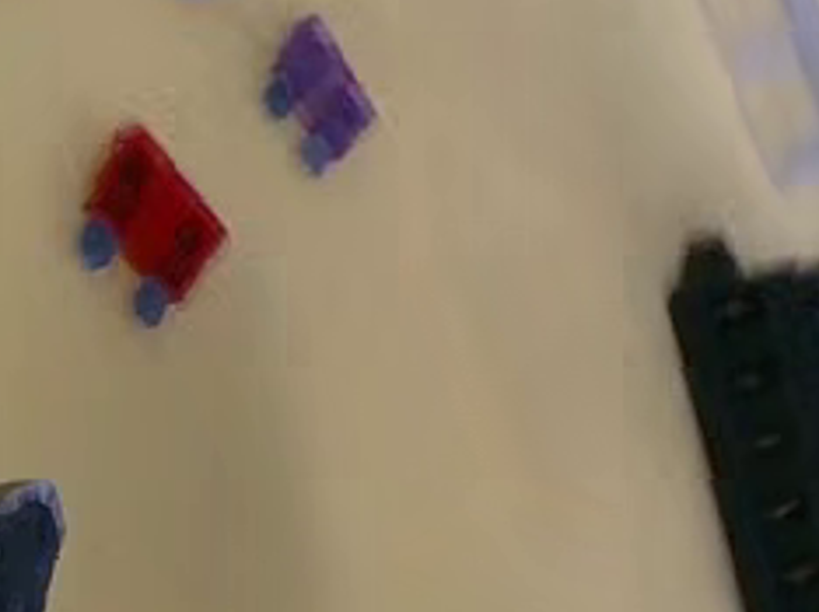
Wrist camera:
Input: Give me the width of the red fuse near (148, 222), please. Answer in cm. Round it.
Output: ~2 centimetres.
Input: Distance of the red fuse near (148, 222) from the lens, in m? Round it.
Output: ~0.16 metres.
